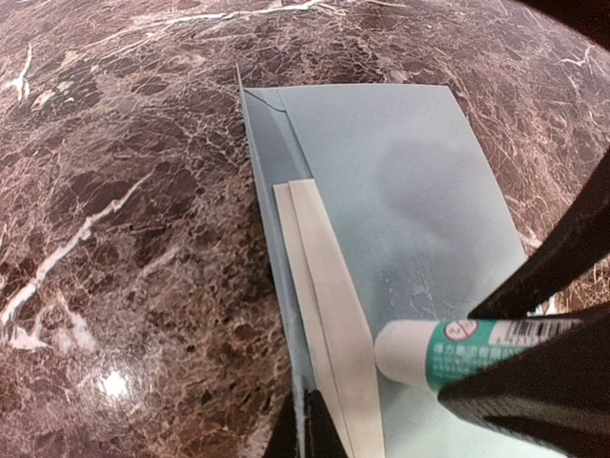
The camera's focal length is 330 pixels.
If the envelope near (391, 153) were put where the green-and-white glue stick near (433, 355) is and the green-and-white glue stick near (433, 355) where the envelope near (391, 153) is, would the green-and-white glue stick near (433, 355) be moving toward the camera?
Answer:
No.
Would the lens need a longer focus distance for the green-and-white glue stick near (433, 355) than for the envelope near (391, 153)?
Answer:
No.
